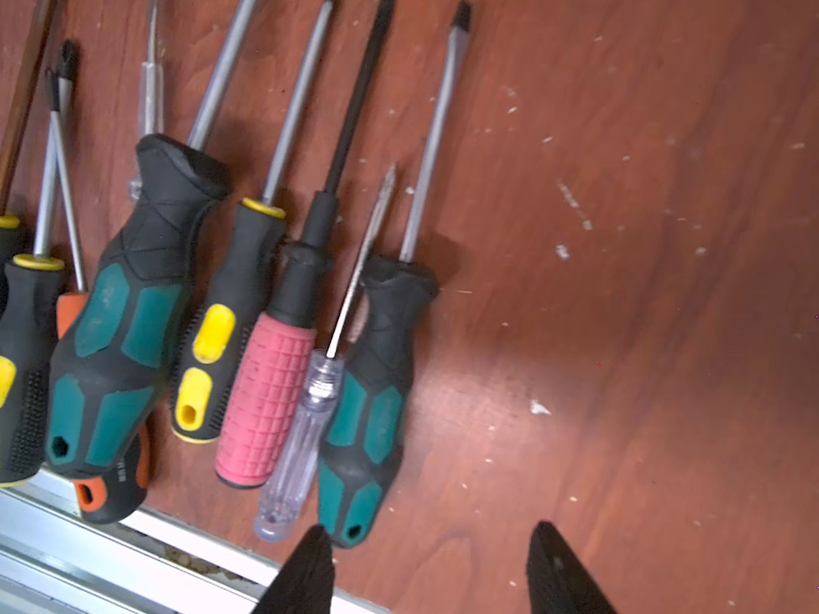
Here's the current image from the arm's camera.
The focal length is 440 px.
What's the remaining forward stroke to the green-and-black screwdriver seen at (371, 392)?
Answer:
56mm
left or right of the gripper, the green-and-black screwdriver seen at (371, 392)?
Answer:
Left
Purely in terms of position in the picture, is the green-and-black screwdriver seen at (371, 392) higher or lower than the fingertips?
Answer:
Higher
